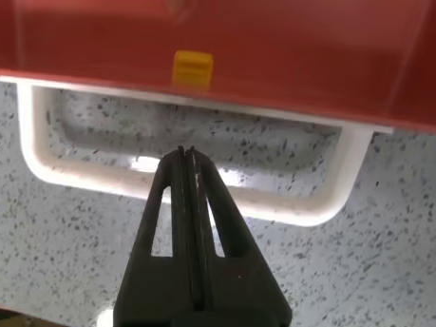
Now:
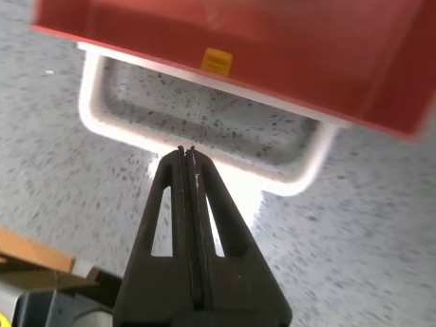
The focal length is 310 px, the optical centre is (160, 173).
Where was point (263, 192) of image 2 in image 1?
hidden
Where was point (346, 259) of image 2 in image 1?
[342, 296]
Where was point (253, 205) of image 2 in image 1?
hidden
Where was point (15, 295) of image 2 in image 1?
out of view
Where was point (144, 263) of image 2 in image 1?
on the gripper
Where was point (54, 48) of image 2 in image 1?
out of view
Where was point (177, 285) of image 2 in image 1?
on the gripper
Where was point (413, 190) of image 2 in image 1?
[414, 216]
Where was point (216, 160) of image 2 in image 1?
hidden
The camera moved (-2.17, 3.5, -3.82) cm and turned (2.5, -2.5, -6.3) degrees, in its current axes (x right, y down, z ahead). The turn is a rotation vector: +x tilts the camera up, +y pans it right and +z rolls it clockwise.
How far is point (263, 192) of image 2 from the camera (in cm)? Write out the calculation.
In image 1: hidden, so can't triangulate
Estimated depth ≈ 21.9 cm
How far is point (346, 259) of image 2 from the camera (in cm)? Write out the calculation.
In image 1: (342, 296)
Lens distortion: small
Without the rotation = (342, 296) rotated by (-2.5, 2.5, 6.3) degrees = (348, 337)
Parallax in y = 337 - 259 = 78 px
Pixels from centre = 337 - 173 = 164 px
Depth = (focal length × move down - pixels from centre × move ahead) / parallax = (310 × 3.5 - 164 × (-3.82)) / 78 = (1085 - (-626.48)) / 78 = 1711.48 / 78 = 21.9 cm
